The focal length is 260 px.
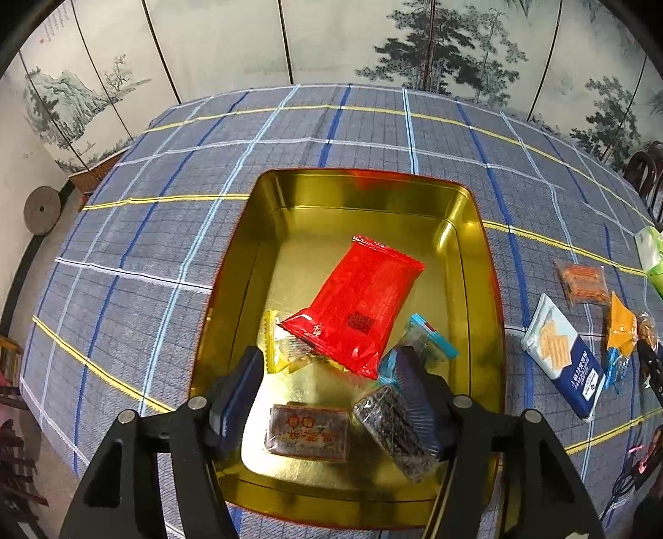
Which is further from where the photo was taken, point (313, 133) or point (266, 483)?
point (313, 133)

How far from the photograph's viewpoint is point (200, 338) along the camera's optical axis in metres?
0.133

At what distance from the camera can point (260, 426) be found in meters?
0.151

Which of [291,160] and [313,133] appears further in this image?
[313,133]

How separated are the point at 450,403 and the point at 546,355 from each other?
151 mm

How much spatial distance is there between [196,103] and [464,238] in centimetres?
60.2

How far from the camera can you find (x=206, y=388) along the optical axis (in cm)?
13.5

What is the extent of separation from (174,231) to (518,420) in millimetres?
313

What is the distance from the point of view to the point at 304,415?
0.134 metres

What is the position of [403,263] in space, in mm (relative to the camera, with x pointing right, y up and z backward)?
(55, 5, -193)

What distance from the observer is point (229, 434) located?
64mm

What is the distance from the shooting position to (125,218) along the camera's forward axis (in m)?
0.269

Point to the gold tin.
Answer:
(475, 250)

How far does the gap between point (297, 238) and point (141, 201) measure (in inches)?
9.84

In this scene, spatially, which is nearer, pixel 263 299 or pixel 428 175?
pixel 263 299

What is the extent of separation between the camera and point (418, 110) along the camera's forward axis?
0.353m

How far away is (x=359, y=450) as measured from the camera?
141mm

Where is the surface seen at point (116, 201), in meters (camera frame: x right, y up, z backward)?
(-0.335, 0.112, -0.294)
